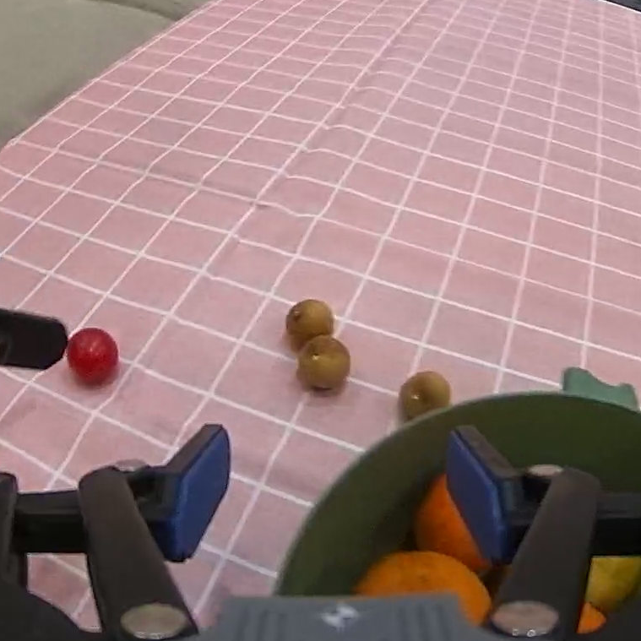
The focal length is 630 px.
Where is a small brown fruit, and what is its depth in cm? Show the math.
Pixel: (323, 362)
Edges: (324, 335), (324, 390)
Size in the image = 390 - 335 = 55 px
Physical size ≈ 2.8 cm
Depth = focal length * physical size / size in the image = 630 * 2.8 / 55 = 32.1 cm
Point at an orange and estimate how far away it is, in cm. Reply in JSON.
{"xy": [403, 572], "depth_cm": 18.7}
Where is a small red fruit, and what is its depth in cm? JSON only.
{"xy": [94, 355], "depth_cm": 31.3}
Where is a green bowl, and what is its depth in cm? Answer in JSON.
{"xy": [591, 427], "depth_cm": 23.4}
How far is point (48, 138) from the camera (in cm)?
48.9
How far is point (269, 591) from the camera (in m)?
0.250
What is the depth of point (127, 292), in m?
0.370
